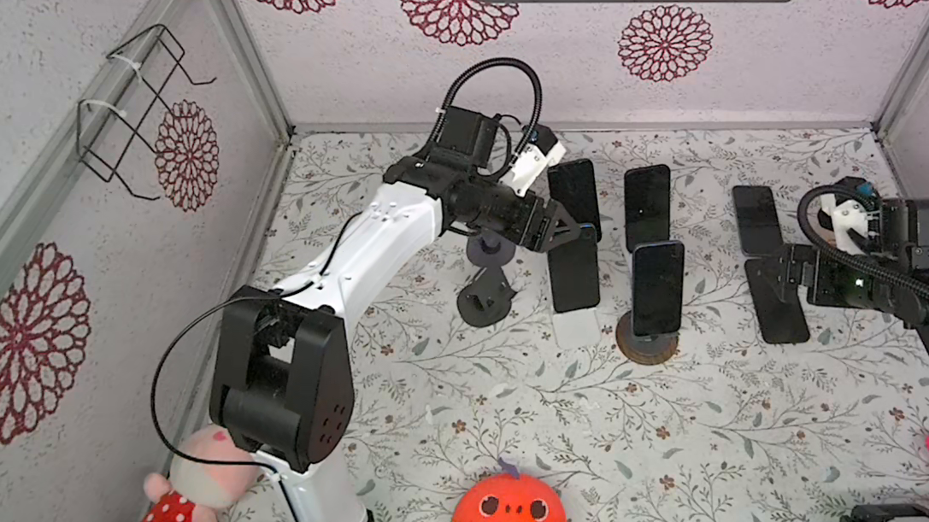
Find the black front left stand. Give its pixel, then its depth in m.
(489, 296), 0.946 m
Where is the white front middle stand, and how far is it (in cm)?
(578, 330), 95.8 cm
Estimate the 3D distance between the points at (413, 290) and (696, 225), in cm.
48.7
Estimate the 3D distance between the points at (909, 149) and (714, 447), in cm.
74.1
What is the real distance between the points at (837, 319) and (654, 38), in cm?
56.3
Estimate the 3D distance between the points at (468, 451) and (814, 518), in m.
0.450
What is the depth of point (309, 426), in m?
0.476
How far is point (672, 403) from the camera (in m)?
0.895
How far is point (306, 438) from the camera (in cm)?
47.9
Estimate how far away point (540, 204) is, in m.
0.766
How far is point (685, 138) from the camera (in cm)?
123.5
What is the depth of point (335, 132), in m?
1.252
